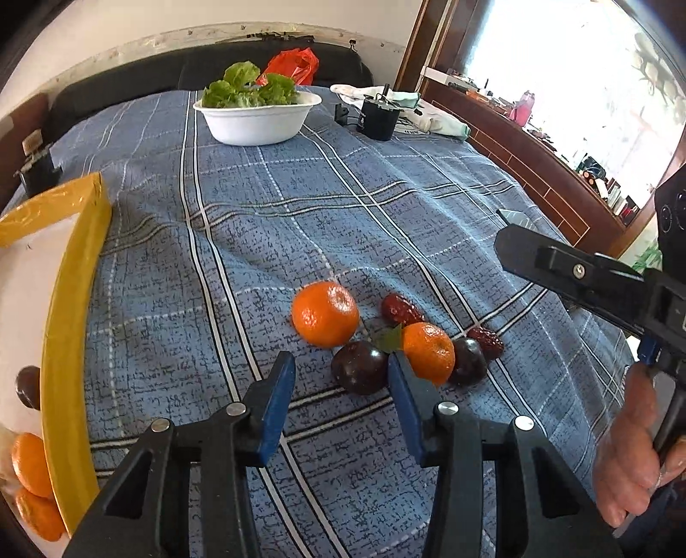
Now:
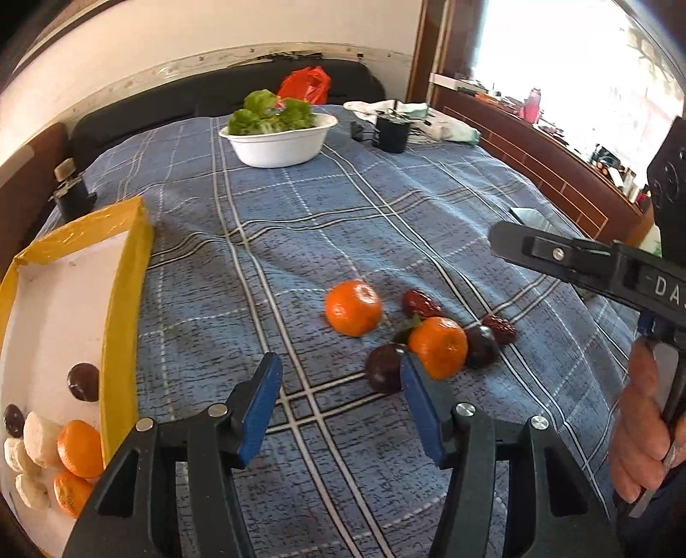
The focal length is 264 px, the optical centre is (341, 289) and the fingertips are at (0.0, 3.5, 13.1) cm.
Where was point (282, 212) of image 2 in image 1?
[251, 195]
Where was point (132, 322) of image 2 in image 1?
[78, 318]
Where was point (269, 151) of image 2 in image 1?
[244, 127]
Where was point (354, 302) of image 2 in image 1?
[327, 309]
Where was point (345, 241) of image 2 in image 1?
[320, 232]
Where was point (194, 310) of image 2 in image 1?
[144, 307]
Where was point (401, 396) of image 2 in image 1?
[376, 417]
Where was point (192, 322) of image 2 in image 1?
[142, 321]
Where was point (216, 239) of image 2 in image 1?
[174, 223]
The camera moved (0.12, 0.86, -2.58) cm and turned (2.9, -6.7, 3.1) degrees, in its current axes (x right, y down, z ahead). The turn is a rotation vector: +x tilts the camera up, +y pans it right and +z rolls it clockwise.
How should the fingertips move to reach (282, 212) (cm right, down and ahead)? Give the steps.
Same point in image 1: (251, 195)
Lens distortion: small
With the camera's turn undone = (251, 195) rotated by (-2.9, 6.7, -3.1) degrees = (281, 217)
Disparity in y = 217 − 212 = 5 px, too small to triangulate
Depth ≈ 24.2 cm
Right of the camera ≈ -5.7 cm
Down from the camera ≈ -7.4 cm
Offset = (right, down, depth) − fingertips = (-5.7, -7.4, 24.2) − (0.0, 3.5, 13.1) = (-5.7, -10.9, 11.1) cm
If I closed now, would that point be between the fingertips? no
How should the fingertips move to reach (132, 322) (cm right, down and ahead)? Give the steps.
Same point in image 1: (78, 318)
Lens distortion: too large to triangulate
Depth ≈ 13.7 cm
Right of the camera ≈ -14.3 cm
Down from the camera ≈ 2.3 cm
Offset = (right, down, depth) − fingertips = (-14.3, 2.3, 13.7) − (0.0, 3.5, 13.1) = (-14.3, -1.2, 0.6) cm
If I closed now, would that point be between the fingertips? no
